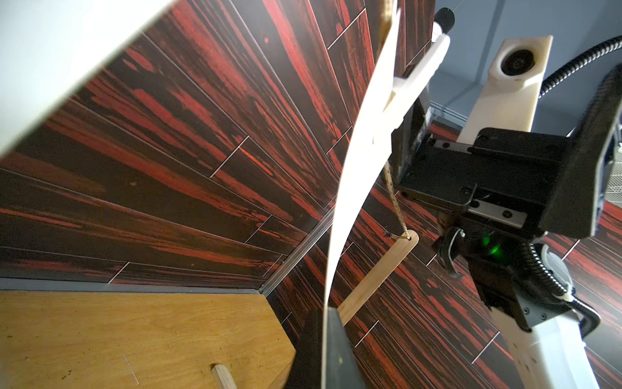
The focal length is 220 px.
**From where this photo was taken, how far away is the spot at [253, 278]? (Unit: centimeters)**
77.5 cm

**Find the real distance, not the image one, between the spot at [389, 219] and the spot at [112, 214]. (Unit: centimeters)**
72.4 cm

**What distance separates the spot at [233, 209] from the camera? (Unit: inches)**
20.4 in

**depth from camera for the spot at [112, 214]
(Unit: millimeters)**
355 mm

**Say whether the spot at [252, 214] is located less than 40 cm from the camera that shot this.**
no

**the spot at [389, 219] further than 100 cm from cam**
no

